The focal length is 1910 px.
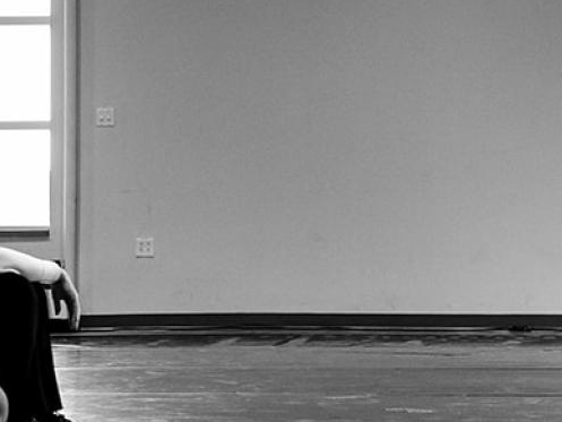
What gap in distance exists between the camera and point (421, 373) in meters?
6.25

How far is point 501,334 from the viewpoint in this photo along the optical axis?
27.9 ft

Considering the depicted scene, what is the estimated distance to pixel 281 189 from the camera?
9368mm

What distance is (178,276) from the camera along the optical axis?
9454 mm

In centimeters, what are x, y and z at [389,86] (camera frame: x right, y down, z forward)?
(52, -60, 921)

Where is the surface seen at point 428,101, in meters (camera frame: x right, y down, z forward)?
(0.70, -0.53, 9.17)

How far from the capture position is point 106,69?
9.38m

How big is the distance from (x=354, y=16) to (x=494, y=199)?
1.11m

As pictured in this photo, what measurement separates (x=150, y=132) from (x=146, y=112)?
102mm

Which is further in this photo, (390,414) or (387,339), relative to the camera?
(387,339)

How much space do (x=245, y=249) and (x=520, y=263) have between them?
135 cm

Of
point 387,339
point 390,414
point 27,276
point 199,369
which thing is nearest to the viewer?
point 27,276

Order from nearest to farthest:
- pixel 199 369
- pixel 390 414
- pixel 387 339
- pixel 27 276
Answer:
1. pixel 27 276
2. pixel 390 414
3. pixel 199 369
4. pixel 387 339

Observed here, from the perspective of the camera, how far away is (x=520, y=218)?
360 inches

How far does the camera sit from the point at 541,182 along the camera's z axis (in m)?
9.11

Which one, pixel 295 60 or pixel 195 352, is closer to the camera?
pixel 195 352

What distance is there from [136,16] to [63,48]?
37 centimetres

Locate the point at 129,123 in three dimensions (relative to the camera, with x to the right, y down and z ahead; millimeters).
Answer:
(-723, -421, 9418)

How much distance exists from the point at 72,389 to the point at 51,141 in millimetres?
3780

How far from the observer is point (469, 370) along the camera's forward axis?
6384 mm

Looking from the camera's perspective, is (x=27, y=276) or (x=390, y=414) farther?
(x=390, y=414)

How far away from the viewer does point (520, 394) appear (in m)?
5.46

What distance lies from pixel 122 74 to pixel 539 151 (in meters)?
2.04
